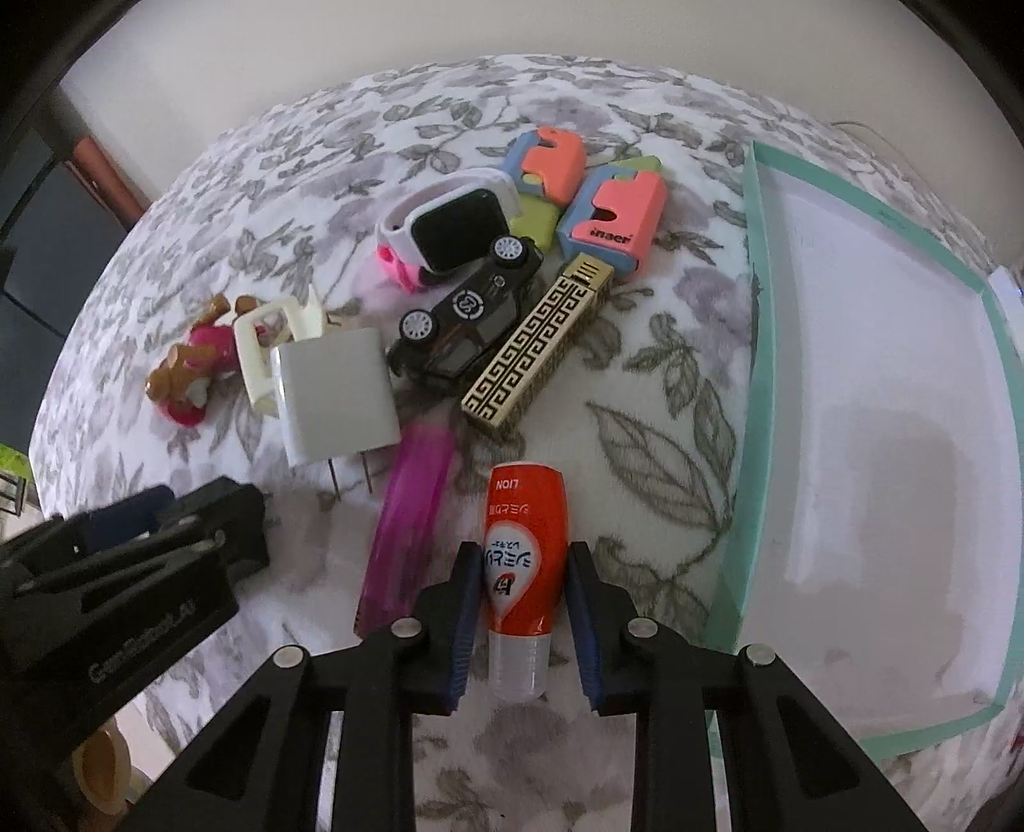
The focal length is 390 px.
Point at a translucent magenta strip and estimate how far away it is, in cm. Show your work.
Location: (409, 512)
Endpoints: (379, 514), (437, 529)
Size in pixels = √((437 − 379)² + (529 − 514)²) = 60 px
Physical size ≈ 2.1 cm
Distance from the camera = focal length × physical size / size in pixels = 390 × 2.1 / 60 = 13.7 cm
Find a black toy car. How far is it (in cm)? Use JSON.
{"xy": [473, 314], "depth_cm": 12.7}
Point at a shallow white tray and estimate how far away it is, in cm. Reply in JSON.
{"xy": [763, 358], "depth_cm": 11.6}
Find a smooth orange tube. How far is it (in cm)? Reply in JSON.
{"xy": [523, 553], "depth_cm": 10.8}
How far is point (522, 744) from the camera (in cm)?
10.7
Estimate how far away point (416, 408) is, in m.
0.149
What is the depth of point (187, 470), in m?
0.156
